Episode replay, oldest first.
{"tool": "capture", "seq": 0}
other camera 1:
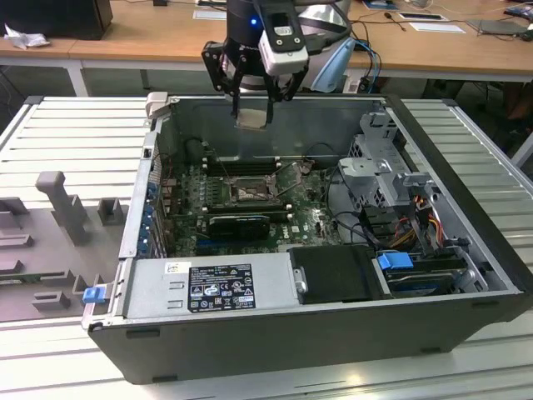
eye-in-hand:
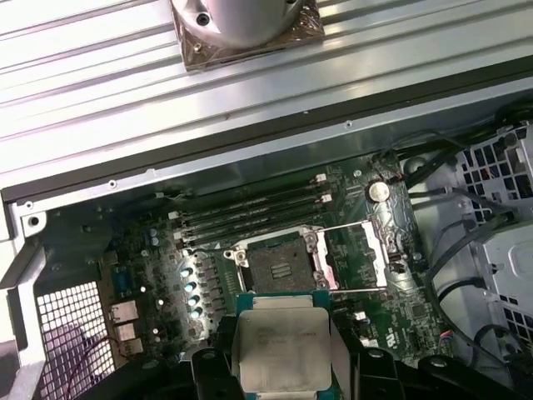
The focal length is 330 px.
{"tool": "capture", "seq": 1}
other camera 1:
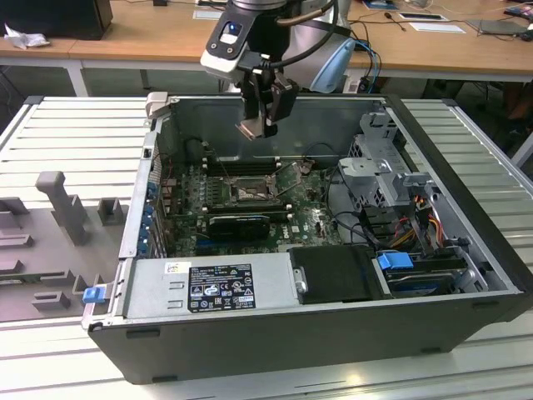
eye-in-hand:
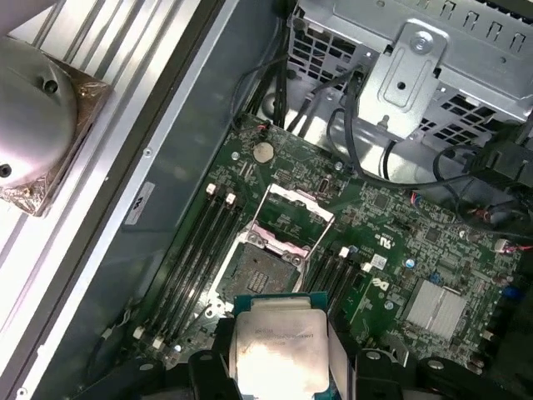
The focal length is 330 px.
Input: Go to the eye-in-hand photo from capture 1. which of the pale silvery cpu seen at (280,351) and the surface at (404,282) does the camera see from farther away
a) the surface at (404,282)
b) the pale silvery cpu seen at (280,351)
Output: a
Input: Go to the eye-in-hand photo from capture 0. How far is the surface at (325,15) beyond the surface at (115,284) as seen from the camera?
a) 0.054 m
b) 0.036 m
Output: a
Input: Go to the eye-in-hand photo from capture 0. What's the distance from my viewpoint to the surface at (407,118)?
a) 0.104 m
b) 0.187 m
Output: b
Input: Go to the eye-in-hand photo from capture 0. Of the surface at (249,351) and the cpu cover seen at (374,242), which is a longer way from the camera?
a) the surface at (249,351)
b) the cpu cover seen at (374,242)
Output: b
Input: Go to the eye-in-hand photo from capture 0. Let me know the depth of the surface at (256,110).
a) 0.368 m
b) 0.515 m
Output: a
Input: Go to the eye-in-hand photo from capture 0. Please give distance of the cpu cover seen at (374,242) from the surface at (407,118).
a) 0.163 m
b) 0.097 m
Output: a
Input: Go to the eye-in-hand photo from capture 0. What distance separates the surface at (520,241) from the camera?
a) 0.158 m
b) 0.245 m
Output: b
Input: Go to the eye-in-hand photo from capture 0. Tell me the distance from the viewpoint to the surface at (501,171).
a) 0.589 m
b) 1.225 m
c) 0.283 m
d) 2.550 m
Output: c
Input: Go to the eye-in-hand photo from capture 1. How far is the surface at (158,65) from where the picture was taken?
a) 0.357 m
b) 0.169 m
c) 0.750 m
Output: a
